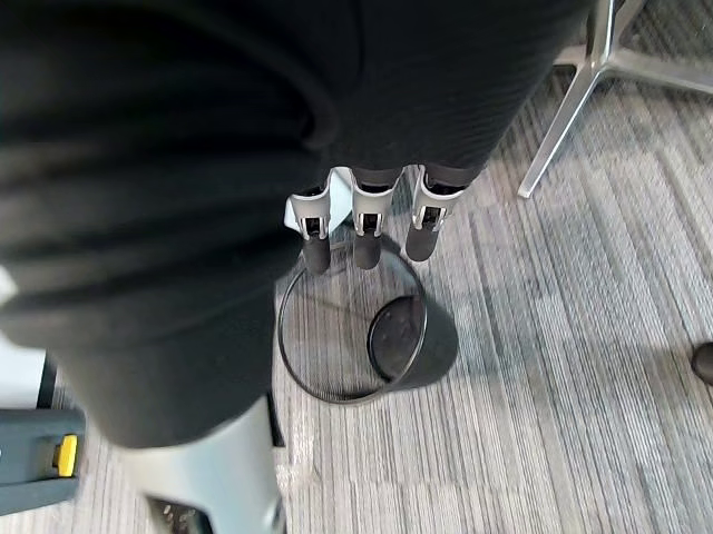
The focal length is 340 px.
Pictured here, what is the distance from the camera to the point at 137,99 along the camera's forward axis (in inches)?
1.59

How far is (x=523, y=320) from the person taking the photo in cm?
53.3

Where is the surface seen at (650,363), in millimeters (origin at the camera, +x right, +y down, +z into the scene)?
(404, 110, 443)

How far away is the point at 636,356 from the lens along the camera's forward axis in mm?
452

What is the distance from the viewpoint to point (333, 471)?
654mm

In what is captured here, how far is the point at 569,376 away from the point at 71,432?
142.1cm

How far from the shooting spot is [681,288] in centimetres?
44.4

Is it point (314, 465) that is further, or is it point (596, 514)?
point (314, 465)

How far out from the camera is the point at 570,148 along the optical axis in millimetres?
555

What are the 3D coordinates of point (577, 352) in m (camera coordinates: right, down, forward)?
(0.335, 0.103, 0.487)

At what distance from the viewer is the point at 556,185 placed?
0.555 meters

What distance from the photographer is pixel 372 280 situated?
714 millimetres

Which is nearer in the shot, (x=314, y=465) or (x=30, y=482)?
(x=314, y=465)

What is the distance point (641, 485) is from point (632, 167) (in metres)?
0.444

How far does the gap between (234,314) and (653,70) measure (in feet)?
2.280

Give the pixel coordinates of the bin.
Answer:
(358, 334)

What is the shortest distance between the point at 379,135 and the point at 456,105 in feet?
0.051

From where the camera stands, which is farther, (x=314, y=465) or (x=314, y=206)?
(x=314, y=465)
